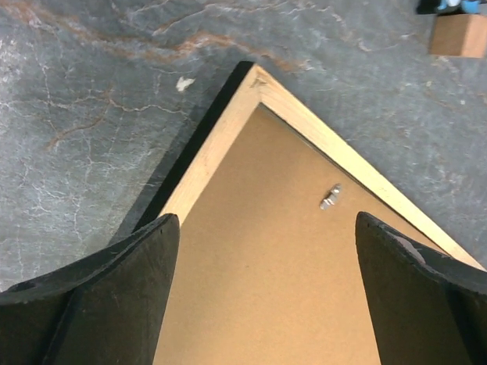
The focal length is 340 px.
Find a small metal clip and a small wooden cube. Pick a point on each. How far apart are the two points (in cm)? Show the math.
Small metal clip: at (330, 198), depth ≈ 25.6 cm
Small wooden cube: at (461, 32), depth ≈ 25.2 cm
Offset across the image ≈ 15.9 cm
Depth offset = 25.6 - 25.2 = 0.4 cm
Distance = √(offset across the image² + depth offset²) = √(15.9² + 0.4²) = 15.9 cm
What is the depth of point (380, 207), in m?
0.291
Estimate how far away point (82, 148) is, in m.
0.172
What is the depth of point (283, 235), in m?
0.244
